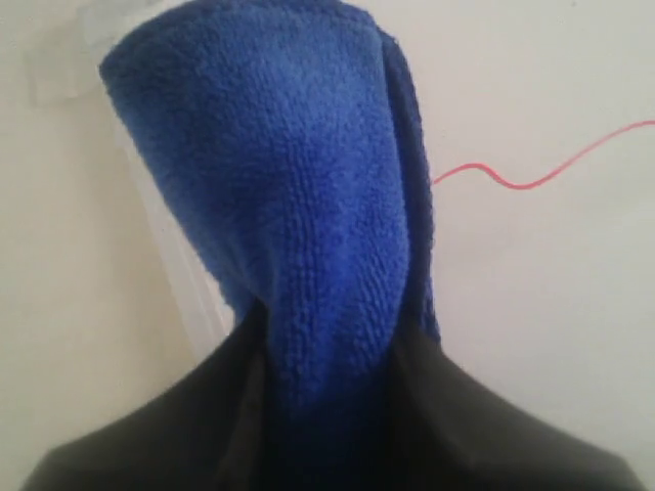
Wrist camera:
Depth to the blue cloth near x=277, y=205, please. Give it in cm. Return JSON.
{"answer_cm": 9.9}
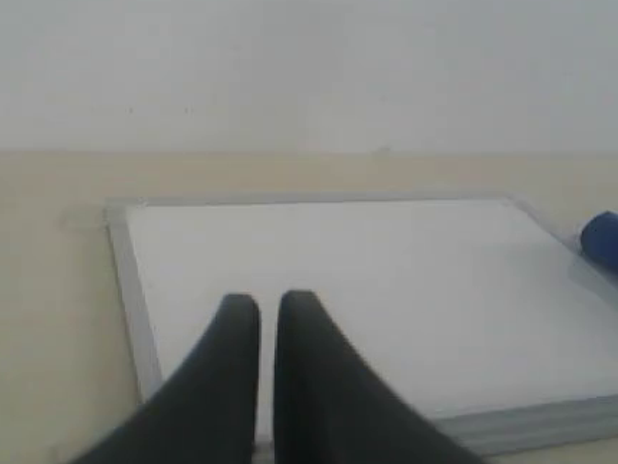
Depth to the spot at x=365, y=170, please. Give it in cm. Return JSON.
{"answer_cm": 73.6}
